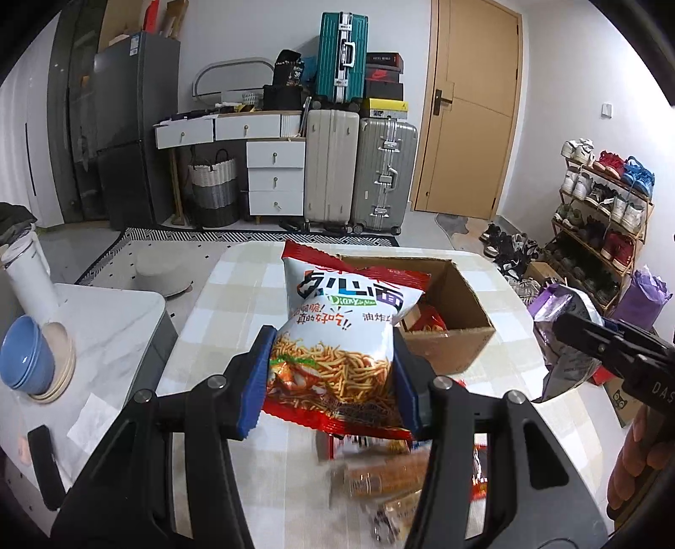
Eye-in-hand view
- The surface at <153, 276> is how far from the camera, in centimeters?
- 127.7 cm.
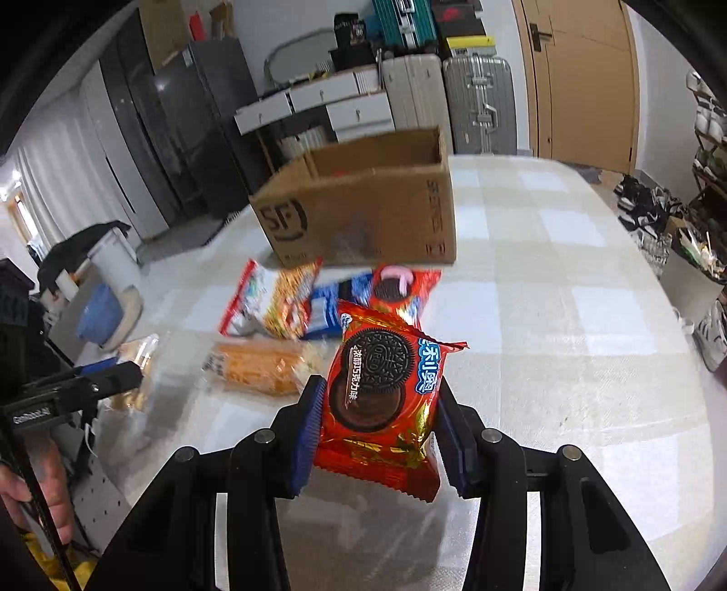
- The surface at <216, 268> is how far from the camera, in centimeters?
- 41.3 cm.
